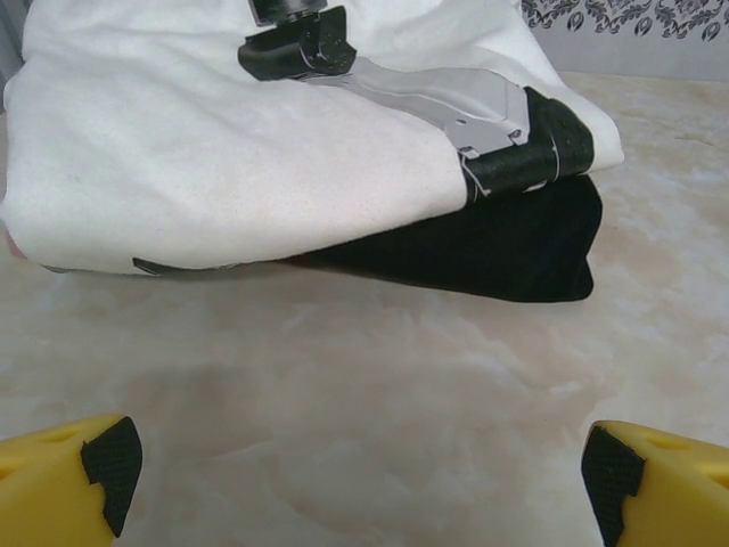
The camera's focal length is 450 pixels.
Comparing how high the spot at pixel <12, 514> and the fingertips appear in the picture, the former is lower.
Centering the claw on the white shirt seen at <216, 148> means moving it 5.2cm left and 4.3cm up.
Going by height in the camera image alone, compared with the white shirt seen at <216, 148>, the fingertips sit lower.
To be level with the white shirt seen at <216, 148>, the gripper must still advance 9.6cm.
